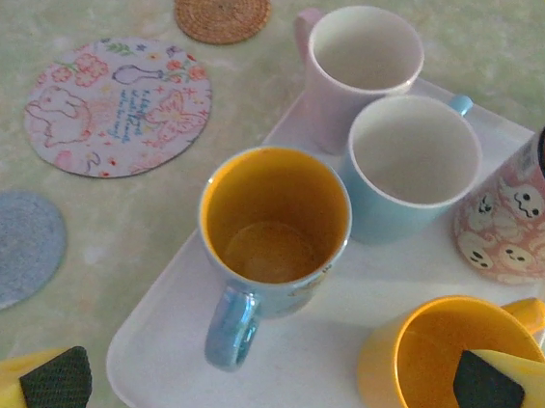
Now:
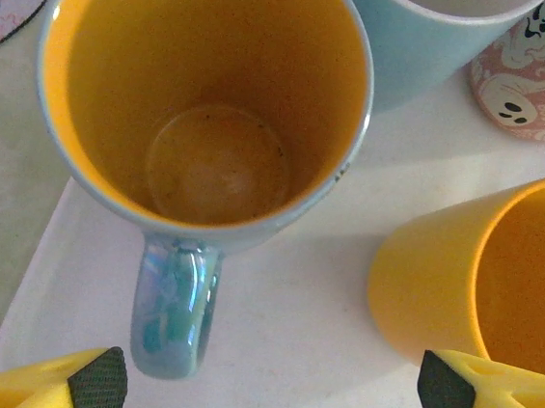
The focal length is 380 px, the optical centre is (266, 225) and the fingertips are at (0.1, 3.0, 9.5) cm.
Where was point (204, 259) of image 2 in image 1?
[253, 300]
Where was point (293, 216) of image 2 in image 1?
[304, 284]
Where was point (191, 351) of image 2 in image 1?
[234, 352]
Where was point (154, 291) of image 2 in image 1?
[226, 309]
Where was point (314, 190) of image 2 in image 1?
[316, 271]
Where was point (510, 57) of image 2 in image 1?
[472, 222]
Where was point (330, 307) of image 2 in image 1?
[329, 372]
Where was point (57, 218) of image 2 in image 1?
[166, 271]
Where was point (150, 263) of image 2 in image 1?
[227, 296]
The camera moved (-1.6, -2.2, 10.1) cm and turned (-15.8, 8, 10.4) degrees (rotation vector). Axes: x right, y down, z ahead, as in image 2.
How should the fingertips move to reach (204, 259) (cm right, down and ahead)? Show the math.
Same point in image 1: (253, 300)
Lens distortion: small
With the camera's turn undone = (253, 300) rotated by (15.8, -8, -10.4) degrees = (204, 201)
Parallax in y = 201 - 259 = -58 px
Pixels from centre = 201 - 225 = -24 px
Depth = (focal length × move down - pixels from centre × move ahead) / parallax = (380 × (-2.2) - (-24) × 10.1) / (-58) = (-836 - (-242.4)) / (-58) = -593.6 / (-58) = 10.2 cm
Right of the camera = (x - centre x) × depth / focal length = (204 - 266) × 10.2 / 380 = -1.7 cm
Down from the camera = (y - centre y) × depth / focal length = (259 - 225) × 10.2 / 380 = 0.9 cm
From the fingertips = (right, down, depth) - fingertips = (-1.7, 0.9, 10.2) - (0.1, 3.0, 9.5) = (-1.8, -2.1, 0.7) cm
Between the fingers? no
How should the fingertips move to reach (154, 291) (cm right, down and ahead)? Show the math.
Same point in image 1: (226, 309)
Lens distortion: small
With the camera's turn undone = (226, 309) rotated by (15.8, -8, -10.4) degrees = (179, 215)
Parallax in y = 215 - 291 = -76 px
Pixels from centre = 215 - 225 = -10 px
Depth = (focal length × move down - pixels from centre × move ahead) / parallax = (380 × (-2.2) - (-10) × 10.1) / (-76) = (-836 - (-101)) / (-76) = -735 / (-76) = 9.7 cm
Right of the camera = (x - centre x) × depth / focal length = (154 - 266) × 9.7 / 380 = -2.9 cm
Down from the camera = (y - centre y) × depth / focal length = (291 - 225) × 9.7 / 380 = 1.7 cm
From the fingertips = (right, down, depth) - fingertips = (-2.9, 1.7, 9.7) - (0.1, 3.0, 9.5) = (-3.0, -1.3, 0.2) cm
Between the fingers? maybe
